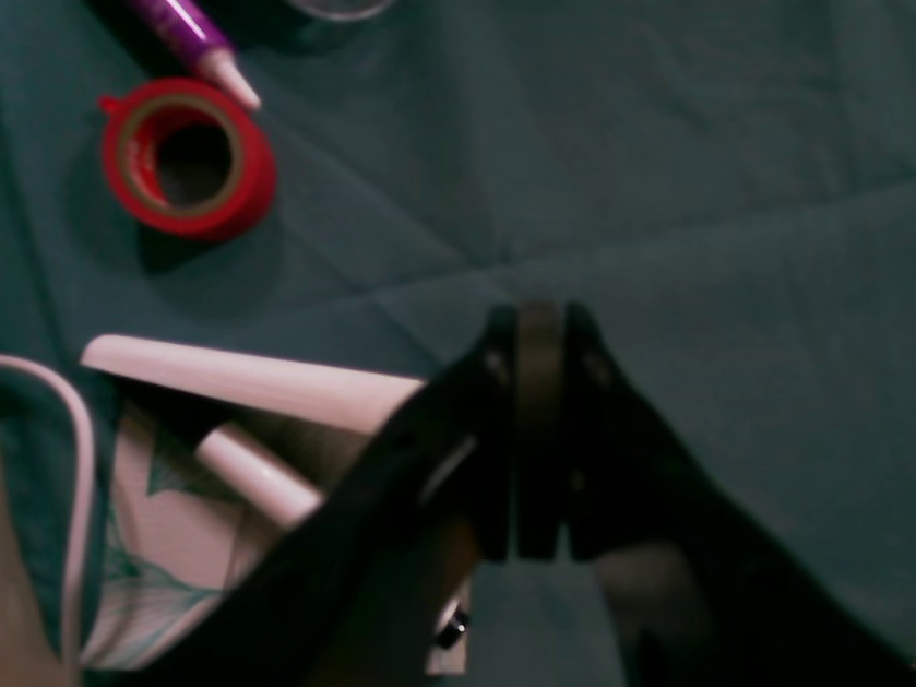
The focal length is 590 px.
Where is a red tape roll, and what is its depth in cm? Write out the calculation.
Location: (171, 105)
Edges: (103, 159), (273, 159)
Apparent size = 273 - 103 = 170 px
Real size: about 5.0 cm
Depth = focal length * real size / apparent size = 590 * 5.0 / 170 = 17.4 cm
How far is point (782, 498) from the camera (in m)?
0.211
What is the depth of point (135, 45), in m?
0.194
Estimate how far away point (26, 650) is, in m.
0.201
